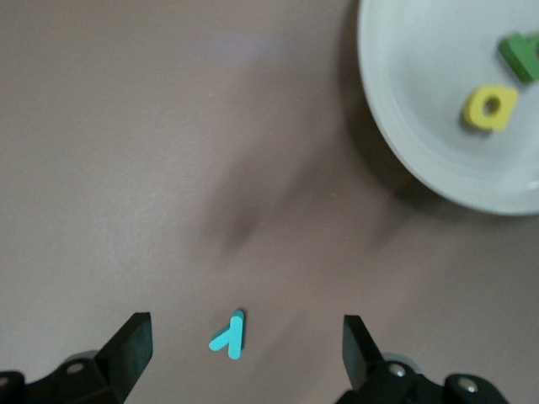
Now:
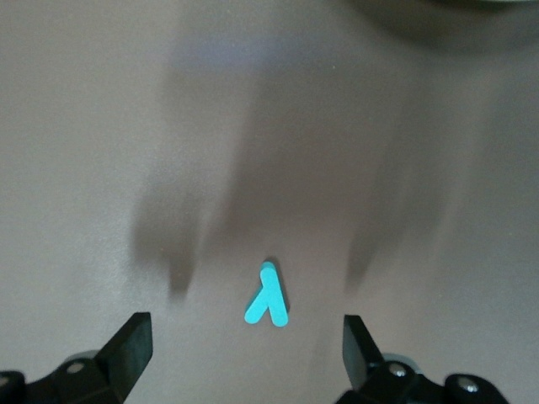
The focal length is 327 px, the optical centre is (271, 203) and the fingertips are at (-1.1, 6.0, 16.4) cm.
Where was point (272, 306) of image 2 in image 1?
[231, 343]
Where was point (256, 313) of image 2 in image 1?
[218, 344]
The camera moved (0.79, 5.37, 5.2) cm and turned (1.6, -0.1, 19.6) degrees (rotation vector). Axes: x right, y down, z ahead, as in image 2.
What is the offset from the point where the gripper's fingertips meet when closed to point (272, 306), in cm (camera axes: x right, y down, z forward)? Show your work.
Match in image 1: (231, 343)
Lens distortion: small
With the camera's turn undone = (231, 343) rotated by (-1.6, 0.1, -19.6) degrees = (283, 359)
Parallax in y = 359 - 306 = 53 px
Pixels from centre = 359 - 203 = 156 px
Depth = (focal length × move down - pixels from centre × move ahead) / parallax = (327 × 5.37 - 156 × 5.2) / 53 = (1755.99 - 811.2) / 53 = 944.79 / 53 = 17.8 cm
Right of the camera = (x - centre x) × depth / focal length = (272 - 271) × 17.8 / 327 = 0.1 cm
Down from the camera = (y - centre y) × depth / focal length = (306 - 203) × 17.8 / 327 = 5.6 cm
From the fingertips = (right, down, depth) - fingertips = (0.1, 5.6, 17.8) - (-1.1, 6.0, 16.4) = (1.2, -0.4, 1.4) cm
Would closing now pinch that exact spot? no
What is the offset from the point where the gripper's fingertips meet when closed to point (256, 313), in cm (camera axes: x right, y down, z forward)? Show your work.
Match in image 1: (218, 344)
Lens distortion: small
With the camera's turn undone = (218, 344) rotated by (-1.6, 0.1, -19.6) degrees = (270, 364)
Parallax in y = 364 - 313 = 51 px
Pixels from centre = 364 - 203 = 161 px
Depth = (focal length × move down - pixels from centre × move ahead) / parallax = (327 × 5.37 - 161 × 5.2) / 51 = (1755.99 - 837.2) / 51 = 918.79 / 51 = 18.0 cm
Right of the camera = (x - centre x) × depth / focal length = (256 - 271) × 18.0 / 327 = -0.8 cm
Down from the camera = (y - centre y) × depth / focal length = (313 - 203) × 18.0 / 327 = 6.1 cm
From the fingertips = (right, down, depth) - fingertips = (-0.8, 6.1, 18.0) - (-1.1, 6.0, 16.4) = (0.3, 0.1, 1.6) cm
Would closing now pinch that exact spot? no
